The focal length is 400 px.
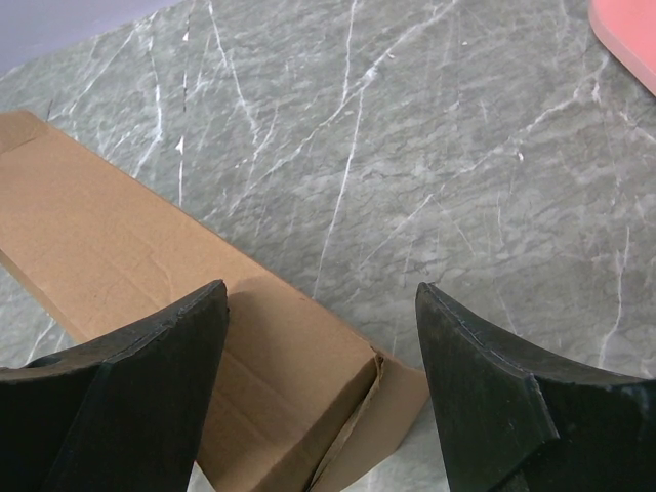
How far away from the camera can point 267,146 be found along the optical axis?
0.435 meters

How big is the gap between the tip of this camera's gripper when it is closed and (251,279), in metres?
0.029

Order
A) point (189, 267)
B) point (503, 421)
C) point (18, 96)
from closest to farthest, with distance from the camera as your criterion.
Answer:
point (503, 421) → point (189, 267) → point (18, 96)

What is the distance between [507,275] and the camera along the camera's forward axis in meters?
0.313

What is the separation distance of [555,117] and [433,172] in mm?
118

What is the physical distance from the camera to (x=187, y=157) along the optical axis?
0.461 m

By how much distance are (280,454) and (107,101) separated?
0.581 metres

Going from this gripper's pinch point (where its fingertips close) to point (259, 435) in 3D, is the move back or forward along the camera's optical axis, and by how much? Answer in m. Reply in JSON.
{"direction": "back", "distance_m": 0.026}

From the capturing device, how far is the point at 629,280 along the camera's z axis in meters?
0.288

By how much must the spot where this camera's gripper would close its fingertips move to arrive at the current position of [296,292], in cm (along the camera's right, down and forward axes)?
(-0.9, 0.0, 0.3)

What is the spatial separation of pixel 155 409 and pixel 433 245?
10.97 inches

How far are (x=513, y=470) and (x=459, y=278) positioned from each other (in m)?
0.259

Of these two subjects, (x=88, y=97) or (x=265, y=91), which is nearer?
(x=265, y=91)

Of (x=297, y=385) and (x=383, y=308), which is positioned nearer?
(x=297, y=385)

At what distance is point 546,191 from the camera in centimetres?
33.2

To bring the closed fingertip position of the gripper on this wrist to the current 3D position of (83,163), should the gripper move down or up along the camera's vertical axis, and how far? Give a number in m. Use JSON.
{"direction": "up", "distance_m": 0.061}

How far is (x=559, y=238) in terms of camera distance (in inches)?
12.35

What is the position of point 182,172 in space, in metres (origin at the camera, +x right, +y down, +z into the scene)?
(-0.172, -0.080, 0.453)

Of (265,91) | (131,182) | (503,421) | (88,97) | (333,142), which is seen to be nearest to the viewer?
(503,421)

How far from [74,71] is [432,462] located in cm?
69.9

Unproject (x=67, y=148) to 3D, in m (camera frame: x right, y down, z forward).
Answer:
(-0.149, -0.053, 0.222)

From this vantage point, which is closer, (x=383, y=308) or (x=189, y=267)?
(x=189, y=267)

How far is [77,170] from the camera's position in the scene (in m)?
0.208

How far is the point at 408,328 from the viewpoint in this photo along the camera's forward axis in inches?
12.46

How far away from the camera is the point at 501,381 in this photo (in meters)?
0.074

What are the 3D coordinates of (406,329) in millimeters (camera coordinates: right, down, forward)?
(56, 67, 317)

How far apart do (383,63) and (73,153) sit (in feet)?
1.085
